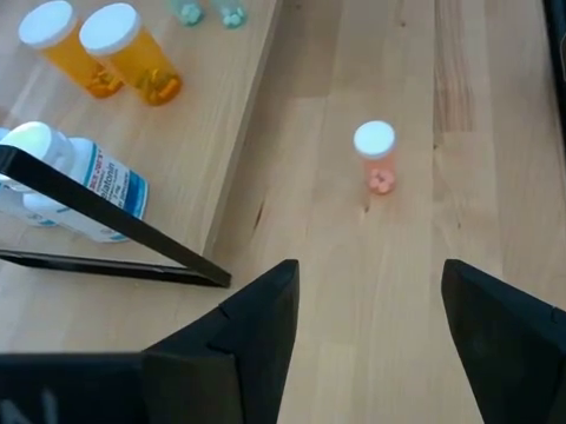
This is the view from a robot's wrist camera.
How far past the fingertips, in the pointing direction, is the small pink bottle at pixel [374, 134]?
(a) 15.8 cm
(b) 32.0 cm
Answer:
a
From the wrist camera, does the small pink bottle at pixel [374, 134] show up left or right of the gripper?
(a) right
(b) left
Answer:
a
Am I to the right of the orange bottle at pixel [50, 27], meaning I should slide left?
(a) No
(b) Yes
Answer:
b
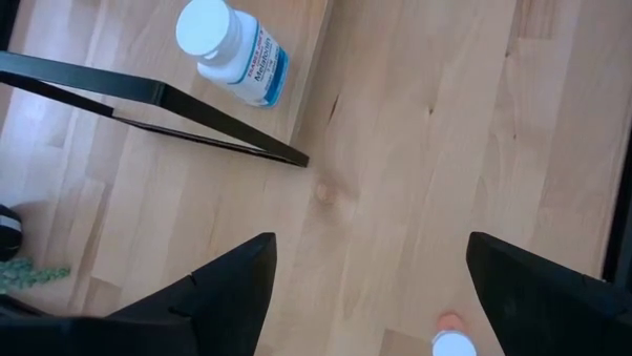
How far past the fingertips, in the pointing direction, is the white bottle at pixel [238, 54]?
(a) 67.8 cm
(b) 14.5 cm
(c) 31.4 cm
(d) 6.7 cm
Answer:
b
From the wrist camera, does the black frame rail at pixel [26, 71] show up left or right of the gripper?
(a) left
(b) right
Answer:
a
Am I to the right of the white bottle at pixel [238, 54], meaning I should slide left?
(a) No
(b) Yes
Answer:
b
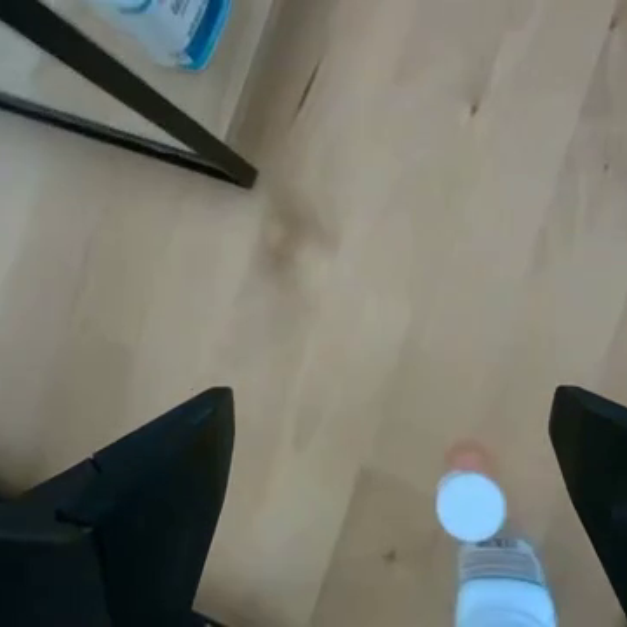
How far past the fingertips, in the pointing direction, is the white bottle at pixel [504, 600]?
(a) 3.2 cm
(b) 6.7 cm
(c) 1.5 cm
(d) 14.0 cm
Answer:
b
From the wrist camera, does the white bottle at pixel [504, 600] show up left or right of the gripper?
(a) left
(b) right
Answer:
b
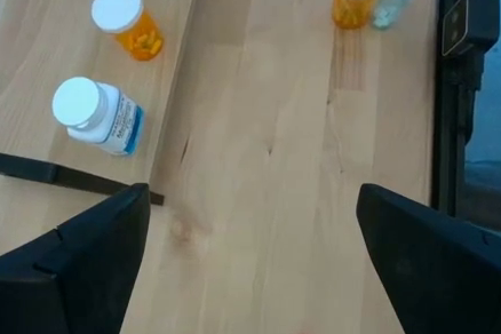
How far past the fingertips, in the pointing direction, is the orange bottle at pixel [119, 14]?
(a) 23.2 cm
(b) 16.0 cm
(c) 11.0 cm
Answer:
a
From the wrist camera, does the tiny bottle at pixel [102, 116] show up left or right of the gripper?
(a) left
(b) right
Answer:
a
